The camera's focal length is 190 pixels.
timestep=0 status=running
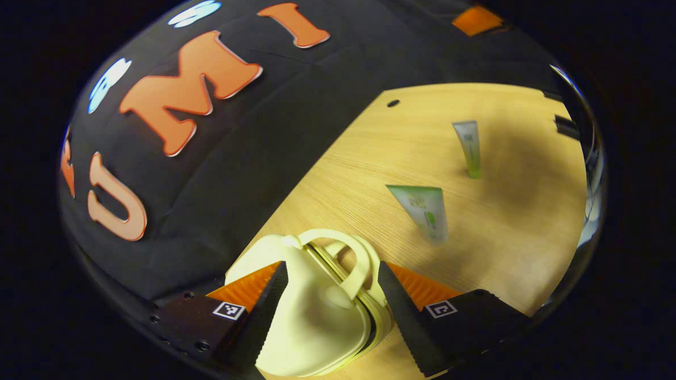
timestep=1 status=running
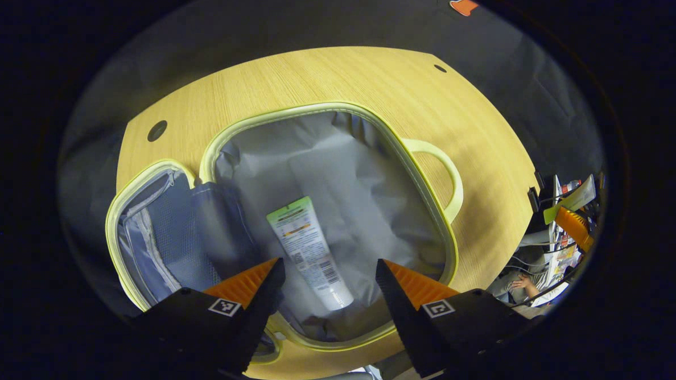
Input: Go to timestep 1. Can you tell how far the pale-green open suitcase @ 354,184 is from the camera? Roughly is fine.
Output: 0.25m
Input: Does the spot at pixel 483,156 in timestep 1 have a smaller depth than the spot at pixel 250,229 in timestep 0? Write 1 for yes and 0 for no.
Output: 1
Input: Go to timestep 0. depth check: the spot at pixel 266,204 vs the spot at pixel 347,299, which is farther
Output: the spot at pixel 266,204
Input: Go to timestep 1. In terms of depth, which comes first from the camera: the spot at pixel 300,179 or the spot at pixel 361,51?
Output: the spot at pixel 300,179
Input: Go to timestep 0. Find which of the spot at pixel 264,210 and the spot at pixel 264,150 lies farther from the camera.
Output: the spot at pixel 264,210
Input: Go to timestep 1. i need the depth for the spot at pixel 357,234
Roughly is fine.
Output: 0.23m
